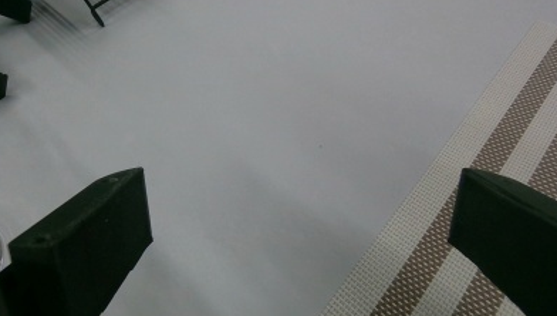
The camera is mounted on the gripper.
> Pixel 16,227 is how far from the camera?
16 cm.
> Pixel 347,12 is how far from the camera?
22 cm.
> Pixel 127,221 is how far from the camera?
8 cm.
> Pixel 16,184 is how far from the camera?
18 cm.
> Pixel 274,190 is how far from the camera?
15 cm.
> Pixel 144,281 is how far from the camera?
14 cm.
